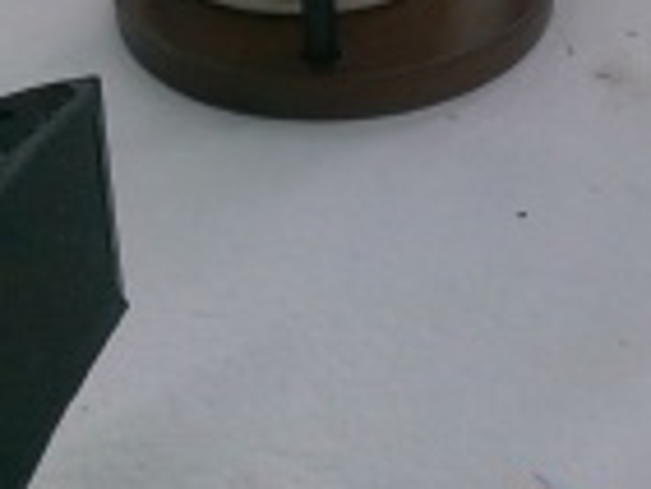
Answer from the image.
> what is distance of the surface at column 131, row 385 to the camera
16.2 centimeters or so.
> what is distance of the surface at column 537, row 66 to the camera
21.9 centimeters or so.
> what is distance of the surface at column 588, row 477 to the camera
14.4 centimeters or so.
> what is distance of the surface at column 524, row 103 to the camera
21.0 centimeters or so.
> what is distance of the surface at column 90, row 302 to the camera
10.1 centimeters or so.
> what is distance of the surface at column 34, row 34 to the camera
23.9 centimeters or so.
